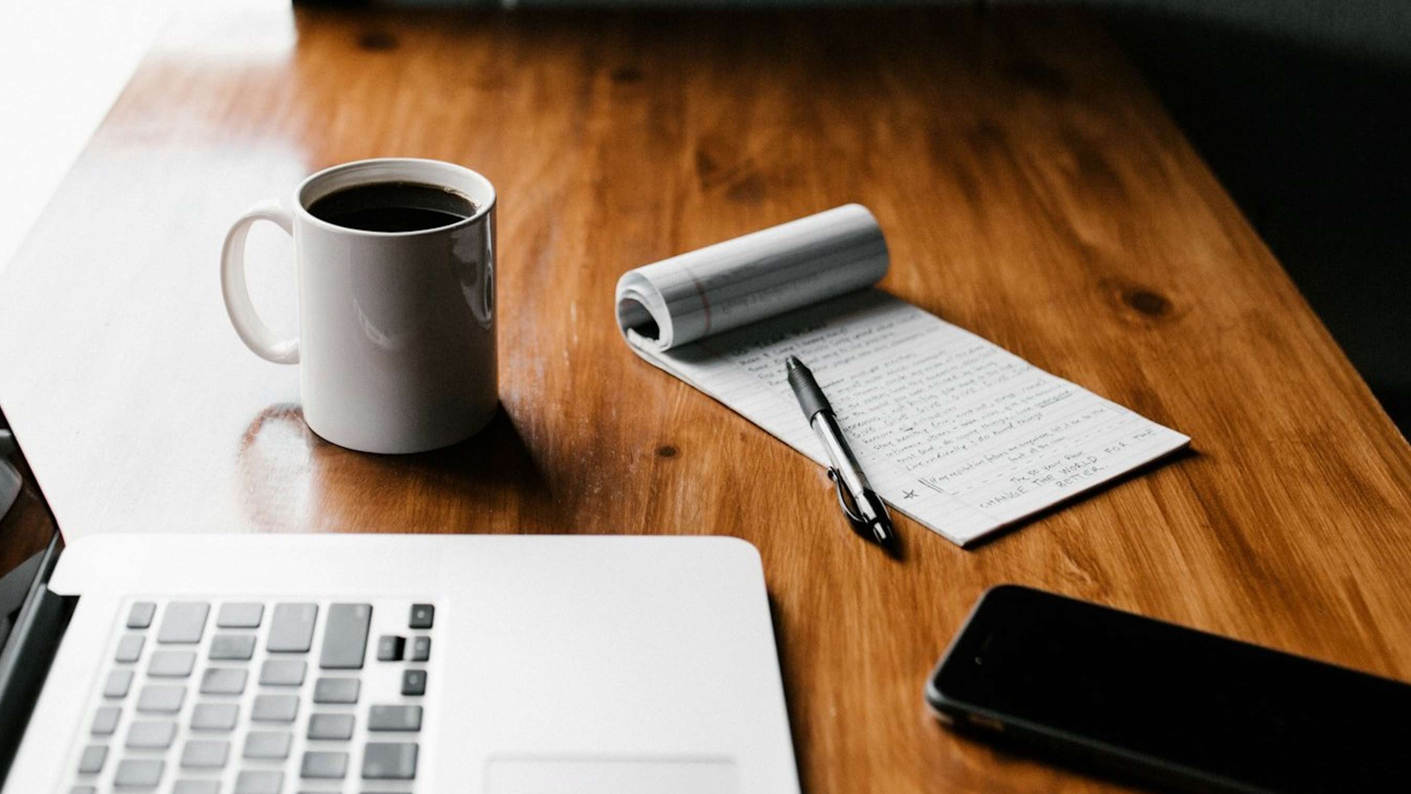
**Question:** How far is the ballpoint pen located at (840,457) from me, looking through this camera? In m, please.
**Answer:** Estimated at 0.712 metres.

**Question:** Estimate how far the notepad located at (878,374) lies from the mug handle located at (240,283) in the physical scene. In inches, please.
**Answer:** It's about 9.7 inches.

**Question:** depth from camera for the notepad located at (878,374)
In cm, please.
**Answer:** I'd say 78.3 centimetres.

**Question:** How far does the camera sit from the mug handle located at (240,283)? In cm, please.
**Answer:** About 74.1 centimetres.

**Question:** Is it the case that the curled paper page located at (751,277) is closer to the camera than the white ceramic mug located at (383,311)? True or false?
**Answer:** false

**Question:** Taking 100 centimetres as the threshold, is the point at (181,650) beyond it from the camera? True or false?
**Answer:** false

